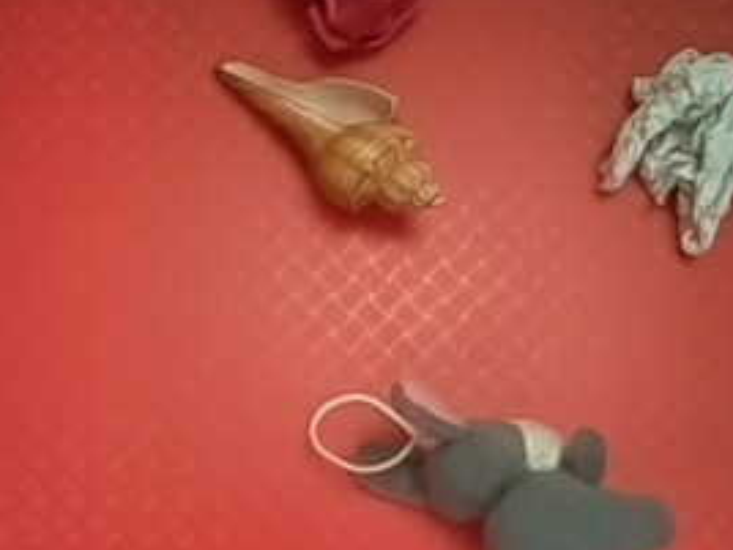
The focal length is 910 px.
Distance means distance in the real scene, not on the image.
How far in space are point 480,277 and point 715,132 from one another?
0.295 feet

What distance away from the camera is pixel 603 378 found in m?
0.291

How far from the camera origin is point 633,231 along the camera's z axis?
30.5cm

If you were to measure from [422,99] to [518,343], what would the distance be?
8.6 centimetres

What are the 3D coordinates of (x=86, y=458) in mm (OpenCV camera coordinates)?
(-87, 55, 272)

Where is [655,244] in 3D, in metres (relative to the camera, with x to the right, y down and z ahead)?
(0.095, -0.010, 0.304)

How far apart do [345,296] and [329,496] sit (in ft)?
0.209

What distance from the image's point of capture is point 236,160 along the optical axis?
30.1 centimetres

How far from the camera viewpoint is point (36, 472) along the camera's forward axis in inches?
10.63

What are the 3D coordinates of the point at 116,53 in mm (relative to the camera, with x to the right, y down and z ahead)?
(-82, -73, 308)

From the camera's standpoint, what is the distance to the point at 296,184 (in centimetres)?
30.1

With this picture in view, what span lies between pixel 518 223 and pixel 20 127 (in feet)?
0.541

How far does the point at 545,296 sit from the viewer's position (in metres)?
0.297

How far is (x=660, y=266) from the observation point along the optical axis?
303 millimetres

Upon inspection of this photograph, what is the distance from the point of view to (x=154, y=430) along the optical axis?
276 millimetres

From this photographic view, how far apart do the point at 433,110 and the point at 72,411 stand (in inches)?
6.00

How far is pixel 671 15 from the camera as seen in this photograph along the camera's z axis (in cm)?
32.6
